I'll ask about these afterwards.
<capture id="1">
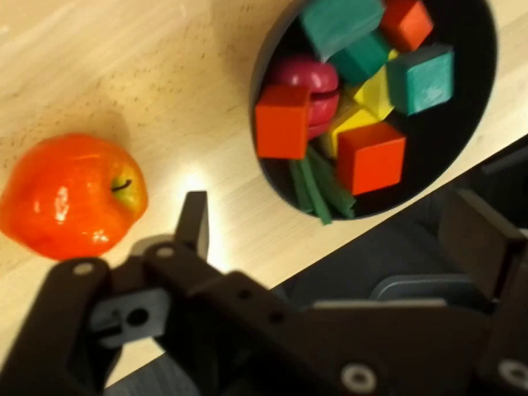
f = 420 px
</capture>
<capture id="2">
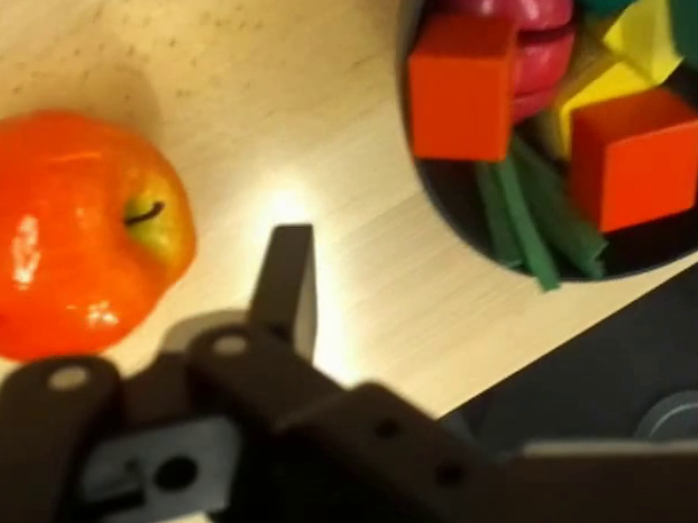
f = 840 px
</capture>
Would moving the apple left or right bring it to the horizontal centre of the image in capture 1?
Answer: right
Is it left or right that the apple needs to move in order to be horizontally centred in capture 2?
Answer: right
